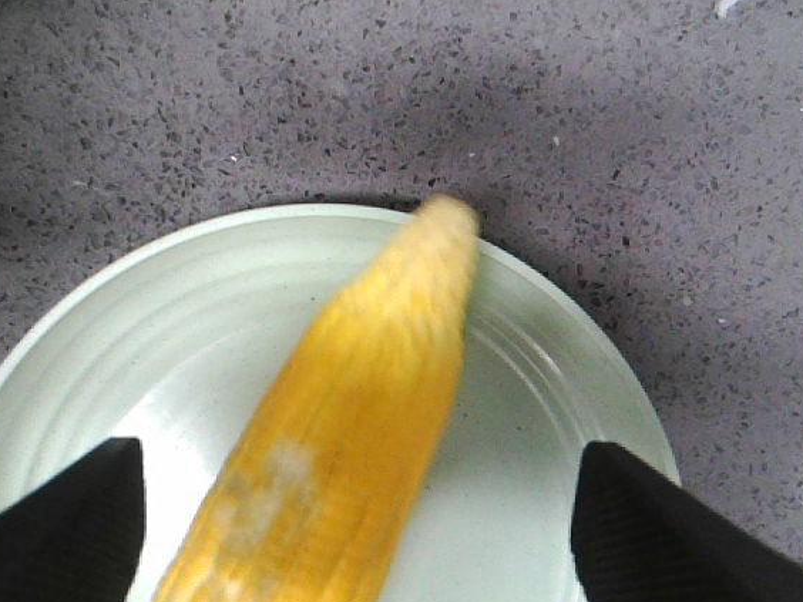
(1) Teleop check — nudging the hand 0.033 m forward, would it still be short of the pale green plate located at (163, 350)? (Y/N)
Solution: Y
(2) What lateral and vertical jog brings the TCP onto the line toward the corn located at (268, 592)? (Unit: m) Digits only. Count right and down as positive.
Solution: -0.023, +0.051
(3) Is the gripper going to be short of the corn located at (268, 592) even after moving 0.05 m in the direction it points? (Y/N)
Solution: N
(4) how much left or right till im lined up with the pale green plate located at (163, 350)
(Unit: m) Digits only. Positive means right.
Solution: -0.055
